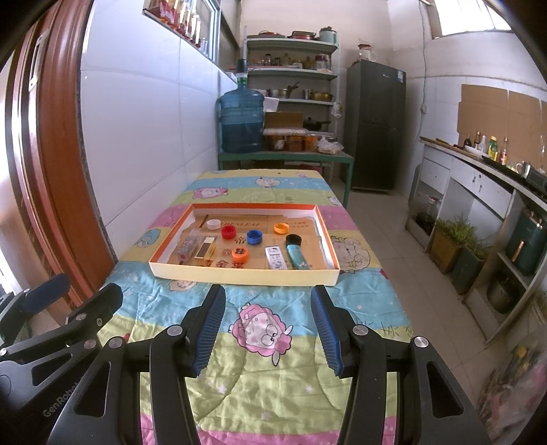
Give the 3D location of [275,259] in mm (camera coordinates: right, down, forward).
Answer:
(8, 41, 346)

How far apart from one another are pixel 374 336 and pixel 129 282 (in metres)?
0.368

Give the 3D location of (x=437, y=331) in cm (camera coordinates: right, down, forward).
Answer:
(81.0, 46.7, 69.7)

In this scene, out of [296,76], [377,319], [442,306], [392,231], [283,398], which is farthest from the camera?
[296,76]

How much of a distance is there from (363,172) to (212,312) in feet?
7.710

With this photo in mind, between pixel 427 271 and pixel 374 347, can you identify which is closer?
pixel 374 347

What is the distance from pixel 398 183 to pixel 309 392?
261.9cm

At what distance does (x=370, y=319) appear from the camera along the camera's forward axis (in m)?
0.253

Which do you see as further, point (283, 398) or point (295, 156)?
point (295, 156)

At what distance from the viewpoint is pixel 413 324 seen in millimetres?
766

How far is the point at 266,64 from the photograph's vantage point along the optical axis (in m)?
1.829

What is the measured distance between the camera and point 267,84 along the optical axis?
1982mm

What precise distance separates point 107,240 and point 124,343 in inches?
14.25

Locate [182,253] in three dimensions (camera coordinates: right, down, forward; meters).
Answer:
(-0.154, 0.033, 0.345)

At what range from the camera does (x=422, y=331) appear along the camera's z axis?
0.720m

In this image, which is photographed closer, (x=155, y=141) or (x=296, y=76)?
(x=155, y=141)

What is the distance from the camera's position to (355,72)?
61.87 inches

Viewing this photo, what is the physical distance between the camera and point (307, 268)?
33.3 centimetres

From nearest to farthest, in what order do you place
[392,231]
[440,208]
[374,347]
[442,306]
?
[374,347], [442,306], [440,208], [392,231]

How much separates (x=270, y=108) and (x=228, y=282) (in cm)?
145.6

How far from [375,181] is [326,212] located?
78.07 inches

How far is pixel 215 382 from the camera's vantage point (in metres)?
0.182

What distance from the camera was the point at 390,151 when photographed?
192.6 centimetres
